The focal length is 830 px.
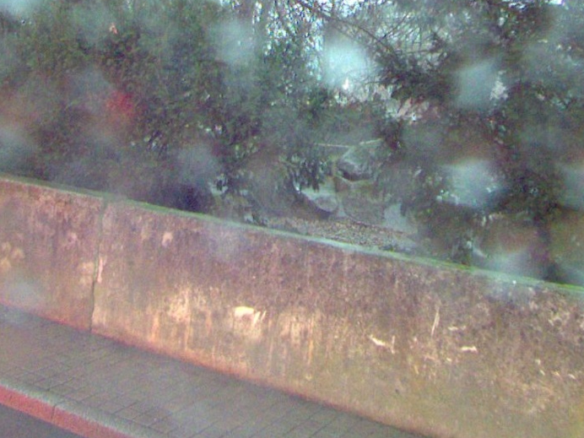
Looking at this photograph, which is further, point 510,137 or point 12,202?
point 510,137

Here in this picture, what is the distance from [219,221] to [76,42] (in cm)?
173

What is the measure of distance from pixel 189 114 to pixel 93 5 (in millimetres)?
1326

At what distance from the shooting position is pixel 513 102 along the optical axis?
5977mm

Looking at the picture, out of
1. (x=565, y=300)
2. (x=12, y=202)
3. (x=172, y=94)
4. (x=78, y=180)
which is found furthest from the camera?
(x=78, y=180)

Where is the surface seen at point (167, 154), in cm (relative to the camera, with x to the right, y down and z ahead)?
(-98, -50, 650)

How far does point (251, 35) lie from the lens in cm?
599

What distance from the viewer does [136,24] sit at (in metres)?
6.22

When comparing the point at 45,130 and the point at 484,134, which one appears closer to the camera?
the point at 484,134

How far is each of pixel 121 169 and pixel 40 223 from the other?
2.97 feet

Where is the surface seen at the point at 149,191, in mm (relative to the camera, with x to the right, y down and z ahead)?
(-1065, -195, 6183)

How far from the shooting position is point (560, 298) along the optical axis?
5895mm

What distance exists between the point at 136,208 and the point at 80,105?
3.25 ft

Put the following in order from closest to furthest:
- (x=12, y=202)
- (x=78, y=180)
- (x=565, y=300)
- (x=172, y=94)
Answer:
(x=12, y=202) < (x=565, y=300) < (x=172, y=94) < (x=78, y=180)

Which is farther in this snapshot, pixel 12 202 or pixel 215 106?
pixel 215 106

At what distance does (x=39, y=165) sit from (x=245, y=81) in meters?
2.02

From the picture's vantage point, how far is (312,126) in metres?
6.13

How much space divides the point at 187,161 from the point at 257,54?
3.58ft

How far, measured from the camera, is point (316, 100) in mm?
6127

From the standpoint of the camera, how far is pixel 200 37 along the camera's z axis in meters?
6.10

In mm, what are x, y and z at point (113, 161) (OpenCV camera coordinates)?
(-1358, -419, 6246)

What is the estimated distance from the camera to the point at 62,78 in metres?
6.28

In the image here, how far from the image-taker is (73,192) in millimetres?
6166
